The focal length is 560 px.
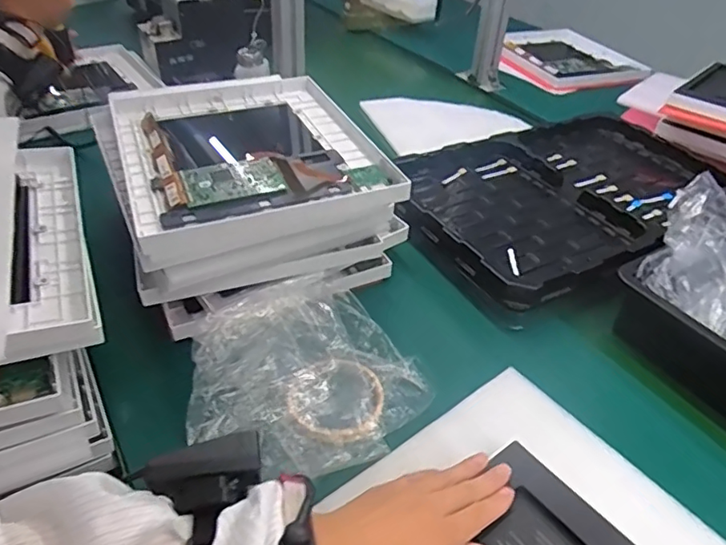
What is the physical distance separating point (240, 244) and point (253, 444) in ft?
0.694

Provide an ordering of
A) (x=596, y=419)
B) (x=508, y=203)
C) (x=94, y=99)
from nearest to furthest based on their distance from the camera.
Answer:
1. (x=596, y=419)
2. (x=508, y=203)
3. (x=94, y=99)

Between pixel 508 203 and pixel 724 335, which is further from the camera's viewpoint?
pixel 508 203

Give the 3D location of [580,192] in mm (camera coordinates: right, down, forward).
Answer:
(296, -108, 760)

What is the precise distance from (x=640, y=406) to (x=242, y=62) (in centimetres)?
72.1

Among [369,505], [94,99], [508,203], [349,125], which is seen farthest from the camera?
[94,99]

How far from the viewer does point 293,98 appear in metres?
0.719

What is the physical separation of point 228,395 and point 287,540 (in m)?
0.190

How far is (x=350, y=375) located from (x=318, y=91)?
0.375m

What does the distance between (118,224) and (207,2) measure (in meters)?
0.601

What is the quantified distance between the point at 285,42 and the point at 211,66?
0.287 metres

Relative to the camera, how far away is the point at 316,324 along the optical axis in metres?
0.558

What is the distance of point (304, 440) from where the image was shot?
1.554 ft

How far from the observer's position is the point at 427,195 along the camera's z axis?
74.3 cm

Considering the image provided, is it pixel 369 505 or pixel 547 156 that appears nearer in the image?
pixel 369 505

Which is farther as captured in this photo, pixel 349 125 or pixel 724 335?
pixel 349 125

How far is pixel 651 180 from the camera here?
31.89 inches

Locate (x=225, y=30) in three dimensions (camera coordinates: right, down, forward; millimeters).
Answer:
(-257, -452, 1046)

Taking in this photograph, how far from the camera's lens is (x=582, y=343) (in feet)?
1.915

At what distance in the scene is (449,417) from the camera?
49.7 centimetres

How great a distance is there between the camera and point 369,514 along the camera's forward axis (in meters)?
0.367

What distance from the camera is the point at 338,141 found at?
0.636 m

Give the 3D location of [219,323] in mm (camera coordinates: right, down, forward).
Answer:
(-134, 48, 522)
